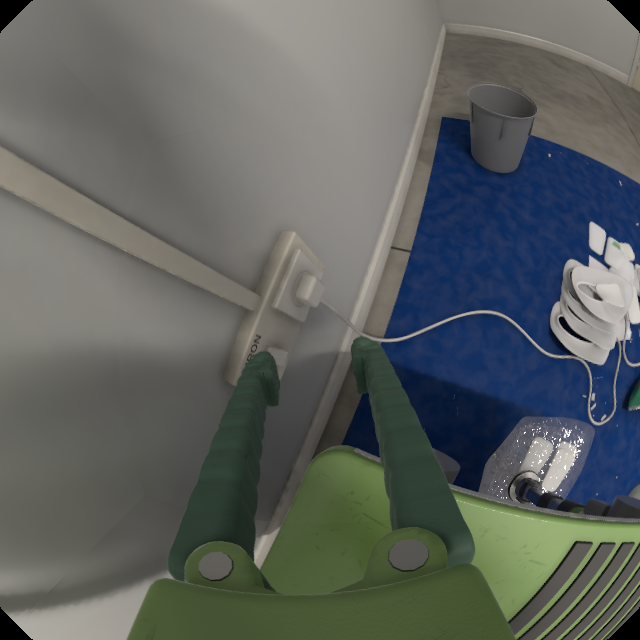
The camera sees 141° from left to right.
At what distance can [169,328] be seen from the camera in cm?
22.4

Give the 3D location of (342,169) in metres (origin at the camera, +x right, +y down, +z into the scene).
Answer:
(0.041, -0.272, 0.414)

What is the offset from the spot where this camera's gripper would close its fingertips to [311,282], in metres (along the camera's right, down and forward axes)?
(-0.006, -0.091, 0.101)

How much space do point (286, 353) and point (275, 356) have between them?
0.02 m

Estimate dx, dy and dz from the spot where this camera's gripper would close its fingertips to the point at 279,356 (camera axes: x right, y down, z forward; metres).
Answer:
(-0.050, 0.007, 0.118)

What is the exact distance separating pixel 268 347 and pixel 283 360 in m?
0.04

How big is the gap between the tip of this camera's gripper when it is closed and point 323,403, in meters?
0.45

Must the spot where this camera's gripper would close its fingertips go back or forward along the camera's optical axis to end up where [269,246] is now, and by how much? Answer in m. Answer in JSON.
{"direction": "forward", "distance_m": 0.090}

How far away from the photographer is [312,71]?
0.830 feet

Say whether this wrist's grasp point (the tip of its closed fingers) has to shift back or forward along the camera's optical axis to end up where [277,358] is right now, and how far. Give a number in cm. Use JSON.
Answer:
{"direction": "forward", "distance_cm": 11.5}

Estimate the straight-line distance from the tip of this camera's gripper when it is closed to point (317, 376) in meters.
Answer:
0.37

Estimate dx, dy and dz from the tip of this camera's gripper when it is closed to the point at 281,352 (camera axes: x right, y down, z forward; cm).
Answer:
(-4.8, 0.2, 11.9)

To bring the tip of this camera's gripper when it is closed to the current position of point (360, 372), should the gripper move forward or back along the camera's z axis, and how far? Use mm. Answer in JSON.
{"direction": "back", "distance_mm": 35}

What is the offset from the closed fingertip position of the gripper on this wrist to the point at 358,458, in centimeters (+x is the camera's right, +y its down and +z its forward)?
(3.6, 6.9, -4.2)

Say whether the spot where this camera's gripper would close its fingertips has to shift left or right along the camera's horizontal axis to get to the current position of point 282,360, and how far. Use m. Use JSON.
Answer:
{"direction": "left", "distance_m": 0.047}

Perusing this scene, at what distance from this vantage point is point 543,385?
0.50 meters

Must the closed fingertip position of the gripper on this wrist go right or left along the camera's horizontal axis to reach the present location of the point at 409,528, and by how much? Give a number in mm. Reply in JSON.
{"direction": "right", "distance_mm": 27}

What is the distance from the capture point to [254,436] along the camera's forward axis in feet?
0.40

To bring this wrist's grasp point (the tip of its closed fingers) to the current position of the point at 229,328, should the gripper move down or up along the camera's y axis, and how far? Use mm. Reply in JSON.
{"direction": "up", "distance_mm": 32}
